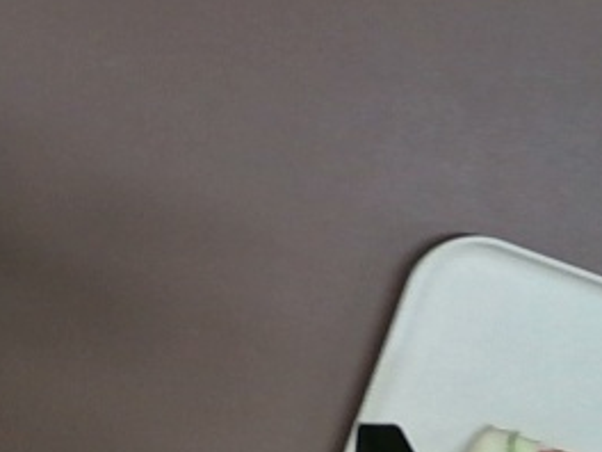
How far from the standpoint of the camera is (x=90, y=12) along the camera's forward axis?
0.429 metres

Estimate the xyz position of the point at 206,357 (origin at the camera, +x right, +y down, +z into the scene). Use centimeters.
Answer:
(-4.8, 6.5, 44.8)

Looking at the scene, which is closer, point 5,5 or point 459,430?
point 5,5

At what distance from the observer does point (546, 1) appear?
44.1 centimetres

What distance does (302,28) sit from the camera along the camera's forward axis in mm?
436

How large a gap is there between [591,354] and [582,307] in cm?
2.4

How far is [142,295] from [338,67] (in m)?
0.150

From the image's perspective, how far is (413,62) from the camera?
440 millimetres

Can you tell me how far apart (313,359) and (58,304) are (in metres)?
0.131

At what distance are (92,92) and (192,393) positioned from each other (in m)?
0.159

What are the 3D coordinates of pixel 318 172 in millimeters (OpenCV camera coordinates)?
(7, -27, 442)

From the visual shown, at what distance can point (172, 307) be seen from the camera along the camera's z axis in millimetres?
445

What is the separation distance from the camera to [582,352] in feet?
1.493

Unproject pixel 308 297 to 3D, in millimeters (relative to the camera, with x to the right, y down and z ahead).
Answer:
(3, 35, 448)

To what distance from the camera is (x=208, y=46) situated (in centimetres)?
43.4

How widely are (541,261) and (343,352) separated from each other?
0.104 metres

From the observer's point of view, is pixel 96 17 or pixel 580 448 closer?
pixel 96 17

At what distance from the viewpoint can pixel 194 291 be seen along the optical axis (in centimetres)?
44.4

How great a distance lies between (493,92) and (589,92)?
45 mm

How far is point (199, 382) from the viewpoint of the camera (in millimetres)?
449
